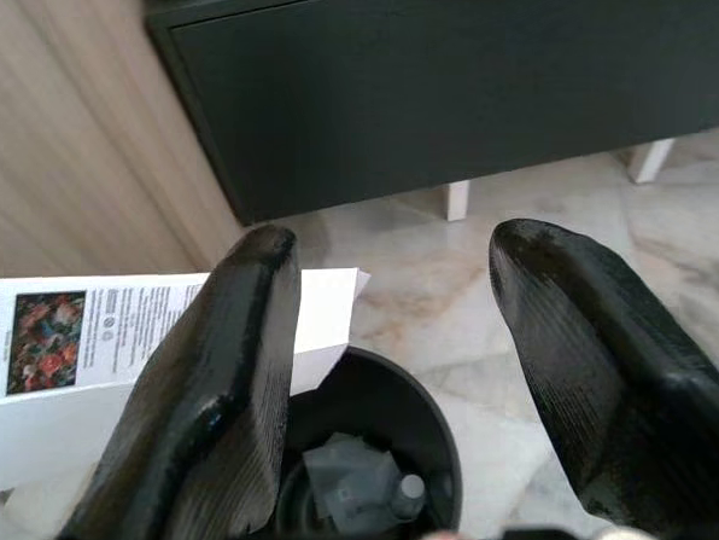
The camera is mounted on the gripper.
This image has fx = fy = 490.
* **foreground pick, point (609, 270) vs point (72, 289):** Point (609, 270)
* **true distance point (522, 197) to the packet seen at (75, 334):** 874 mm
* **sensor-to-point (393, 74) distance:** 570 mm
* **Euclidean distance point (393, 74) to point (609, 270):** 550 mm
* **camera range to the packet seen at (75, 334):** 223 mm
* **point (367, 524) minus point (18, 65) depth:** 319 mm
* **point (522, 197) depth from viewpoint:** 955 mm
